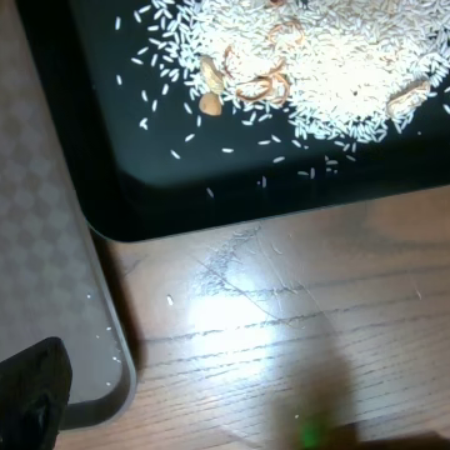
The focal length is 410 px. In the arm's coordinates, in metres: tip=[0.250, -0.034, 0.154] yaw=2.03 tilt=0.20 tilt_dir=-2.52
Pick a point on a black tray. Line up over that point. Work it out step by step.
Black tray: at (141, 189)
Where the gripper would land: (271, 217)
Gap right in the picture: about -0.083 m
Gap up in the picture: about 0.018 m
Picture right, in the arm's axes = (cos(yaw), sin(yaw)) = (cos(2.03), sin(2.03)) = (-0.443, 0.896)
Picture up, in the arm's axes = (-sin(yaw), cos(yaw)) = (-0.896, -0.443)
Move = gap right * picture right + gap up * picture up = -0.083 * (-0.443, 0.896) + 0.018 * (-0.896, -0.443) = (0.021, -0.082) m
New position = tip + move = (0.250, -0.034) + (0.021, -0.082) = (0.271, -0.116) m
Length of the move = sqrt(0.021^2 + (-0.082)^2) = 0.085 m
Lined up to begin with (within 0.02 m)? 0.085 >= 0.02, so no
